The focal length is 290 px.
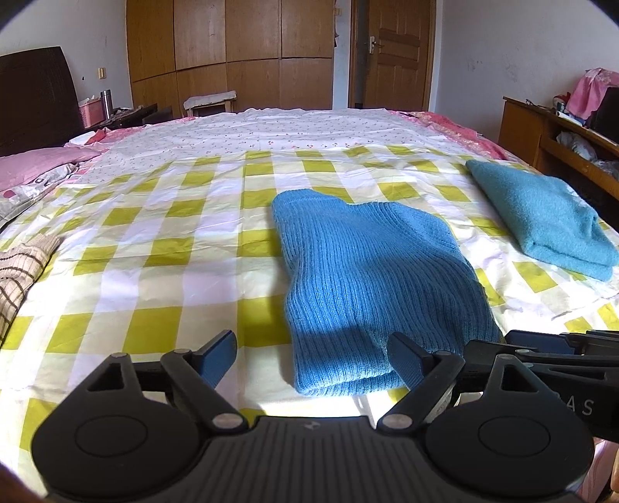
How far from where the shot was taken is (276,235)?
0.335 meters

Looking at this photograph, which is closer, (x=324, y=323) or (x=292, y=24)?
(x=324, y=323)

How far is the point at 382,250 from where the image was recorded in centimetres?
23.3

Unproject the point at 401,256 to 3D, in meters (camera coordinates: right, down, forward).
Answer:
(0.072, -0.010, 0.225)

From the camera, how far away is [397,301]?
18.9 cm

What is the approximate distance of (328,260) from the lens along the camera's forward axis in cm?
21.9

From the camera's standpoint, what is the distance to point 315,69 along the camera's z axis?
6.173 ft

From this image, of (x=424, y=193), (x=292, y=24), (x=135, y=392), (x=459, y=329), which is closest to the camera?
(x=135, y=392)

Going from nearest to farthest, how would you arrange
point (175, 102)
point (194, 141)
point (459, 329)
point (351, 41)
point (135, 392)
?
point (135, 392), point (459, 329), point (194, 141), point (175, 102), point (351, 41)

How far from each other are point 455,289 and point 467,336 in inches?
1.50

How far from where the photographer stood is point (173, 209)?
39.1cm

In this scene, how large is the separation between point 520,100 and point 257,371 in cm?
239.5

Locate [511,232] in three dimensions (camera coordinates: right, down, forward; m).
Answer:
(0.309, -0.056, 0.367)

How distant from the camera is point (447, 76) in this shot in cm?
220.7

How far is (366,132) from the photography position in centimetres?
76.5

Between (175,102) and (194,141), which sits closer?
(194,141)

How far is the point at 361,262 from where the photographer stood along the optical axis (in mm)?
219

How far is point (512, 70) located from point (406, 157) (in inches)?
78.72

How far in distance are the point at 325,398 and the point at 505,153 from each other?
106.9cm

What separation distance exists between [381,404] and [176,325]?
0.187 meters

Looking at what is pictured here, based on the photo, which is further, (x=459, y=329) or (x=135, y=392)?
(x=459, y=329)

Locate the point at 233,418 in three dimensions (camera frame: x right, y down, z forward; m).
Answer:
(-0.019, 0.035, 0.060)

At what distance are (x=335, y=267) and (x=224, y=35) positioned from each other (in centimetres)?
232.8
